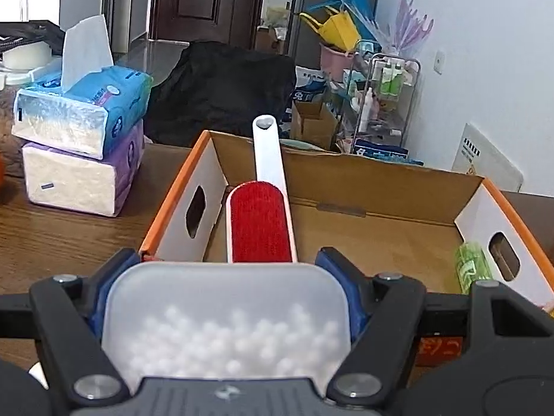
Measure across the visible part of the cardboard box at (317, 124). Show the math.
Physical span ≈ 23.0 cm
Edges: (292, 117), (335, 129)
Span in the image = √((335 - 292)² + (129 - 117)²) = 45 px
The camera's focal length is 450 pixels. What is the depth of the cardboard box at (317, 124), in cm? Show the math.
Depth = focal length × physical span / span in the image = 450 × 23.0 / 45 = 230.0 cm
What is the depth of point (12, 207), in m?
0.42
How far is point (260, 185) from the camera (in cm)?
39.4
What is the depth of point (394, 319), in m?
0.08
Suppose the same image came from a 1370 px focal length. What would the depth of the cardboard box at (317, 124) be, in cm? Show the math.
Depth = focal length × physical span / span in the image = 1370 × 23.0 / 45 = 700.2 cm
